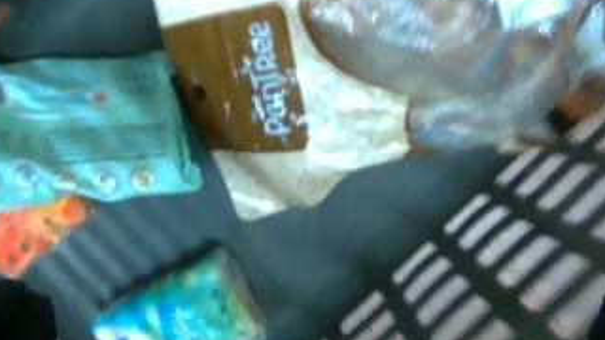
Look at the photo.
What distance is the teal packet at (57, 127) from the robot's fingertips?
233 millimetres
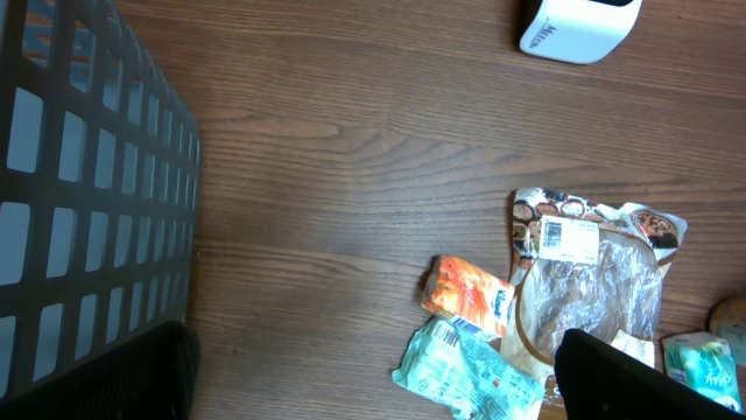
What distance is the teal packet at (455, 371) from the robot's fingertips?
274 millimetres
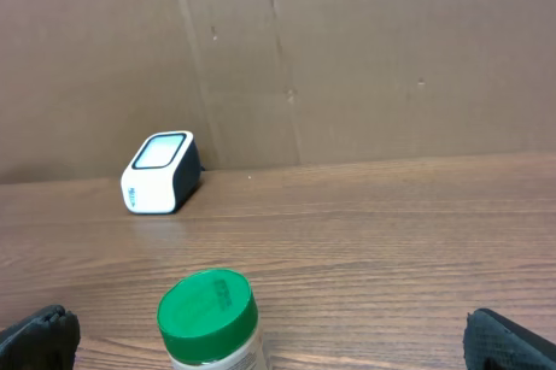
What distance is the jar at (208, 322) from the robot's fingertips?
166 millimetres
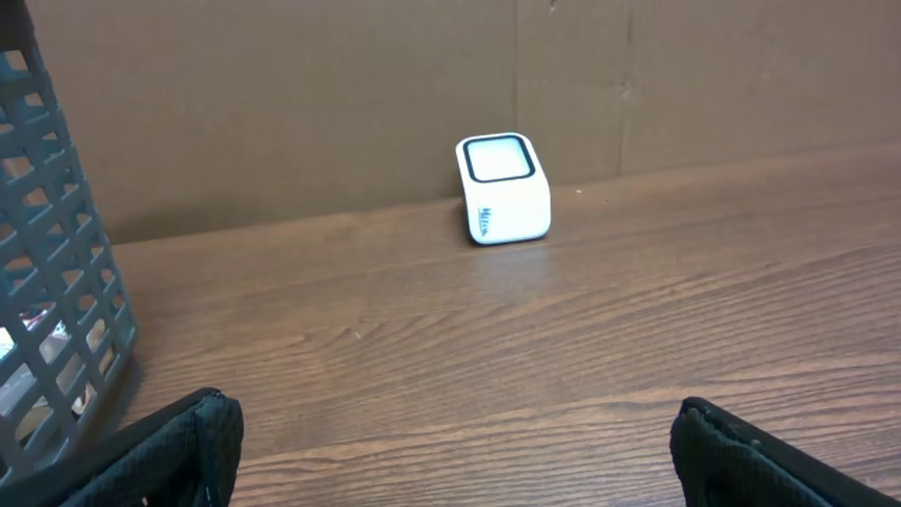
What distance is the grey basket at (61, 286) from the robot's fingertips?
284 millimetres
